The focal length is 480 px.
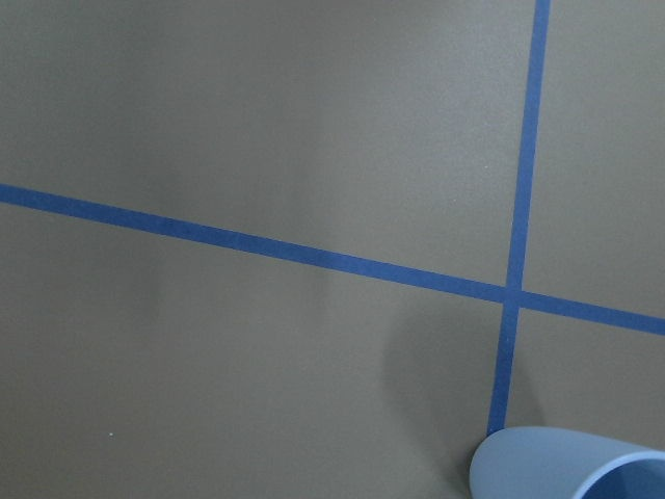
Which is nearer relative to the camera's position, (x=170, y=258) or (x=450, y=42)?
(x=170, y=258)

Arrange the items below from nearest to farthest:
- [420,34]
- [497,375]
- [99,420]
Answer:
1. [99,420]
2. [497,375]
3. [420,34]

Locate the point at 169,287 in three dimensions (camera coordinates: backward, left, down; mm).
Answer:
(-266, 90, 19)

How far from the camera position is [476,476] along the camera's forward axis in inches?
9.85

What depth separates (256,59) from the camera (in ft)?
0.949

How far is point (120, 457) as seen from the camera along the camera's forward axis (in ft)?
0.826

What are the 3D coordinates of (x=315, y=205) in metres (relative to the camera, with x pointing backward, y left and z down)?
(-0.281, 0.010, -0.027)

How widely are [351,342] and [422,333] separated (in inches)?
1.63

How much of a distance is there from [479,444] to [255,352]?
0.448ft

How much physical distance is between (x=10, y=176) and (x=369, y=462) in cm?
25.2

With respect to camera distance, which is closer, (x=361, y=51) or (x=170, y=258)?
(x=170, y=258)

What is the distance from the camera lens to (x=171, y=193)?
0.273m

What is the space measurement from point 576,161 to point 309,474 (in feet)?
0.806

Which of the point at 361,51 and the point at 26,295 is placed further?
the point at 361,51

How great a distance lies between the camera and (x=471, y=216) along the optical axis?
0.952 ft

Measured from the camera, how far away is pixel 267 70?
28.9 cm

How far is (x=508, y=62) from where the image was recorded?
0.307 meters

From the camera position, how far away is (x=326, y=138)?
0.287 meters

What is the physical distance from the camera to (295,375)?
0.267m

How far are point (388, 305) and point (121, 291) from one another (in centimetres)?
14.8

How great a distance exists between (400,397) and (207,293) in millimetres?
123

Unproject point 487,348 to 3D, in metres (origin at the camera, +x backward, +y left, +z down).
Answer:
(-0.281, -0.090, 0.056)

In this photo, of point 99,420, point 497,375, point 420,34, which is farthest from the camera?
point 420,34
